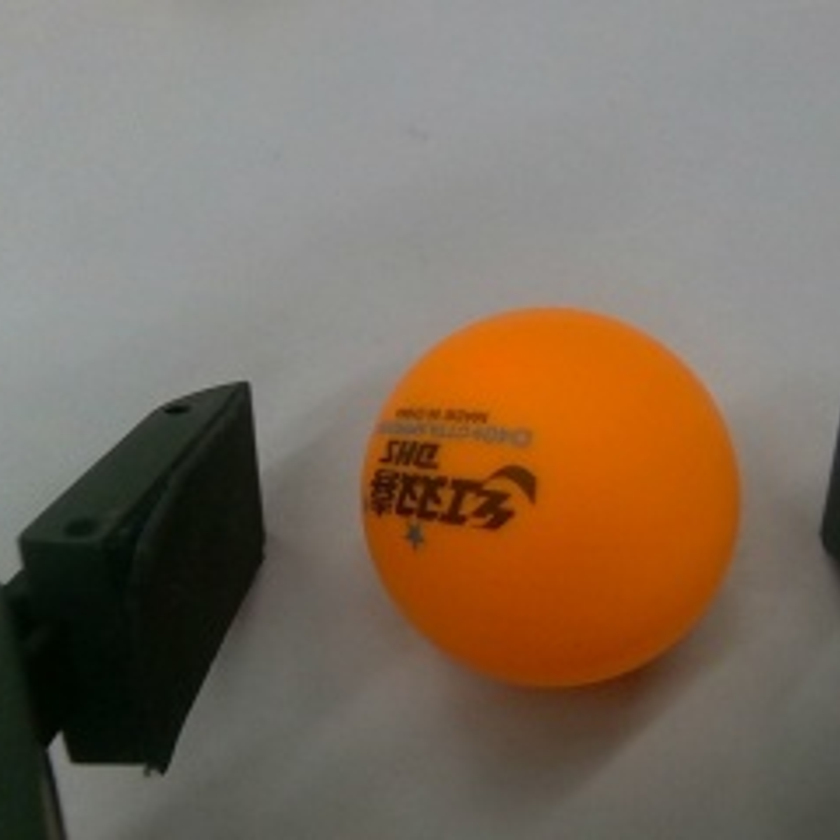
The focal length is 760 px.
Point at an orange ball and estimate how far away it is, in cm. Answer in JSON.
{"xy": [551, 470], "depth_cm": 6.5}
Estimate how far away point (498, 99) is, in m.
0.139
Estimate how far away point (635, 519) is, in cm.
6.6
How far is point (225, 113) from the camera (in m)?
0.138
